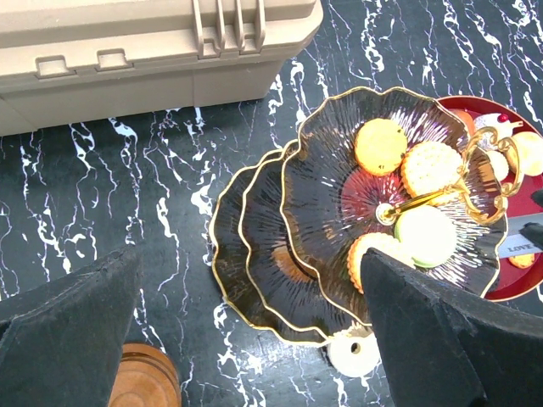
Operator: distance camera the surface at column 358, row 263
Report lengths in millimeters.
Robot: approximately 241mm
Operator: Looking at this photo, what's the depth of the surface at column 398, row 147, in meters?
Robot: approximately 0.275m
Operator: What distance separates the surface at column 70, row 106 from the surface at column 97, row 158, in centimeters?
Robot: approximately 8.2cm
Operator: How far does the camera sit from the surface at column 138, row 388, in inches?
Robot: approximately 15.8in
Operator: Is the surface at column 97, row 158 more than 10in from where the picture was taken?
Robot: yes
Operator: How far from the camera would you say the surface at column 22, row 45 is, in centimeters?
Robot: approximately 28.7cm
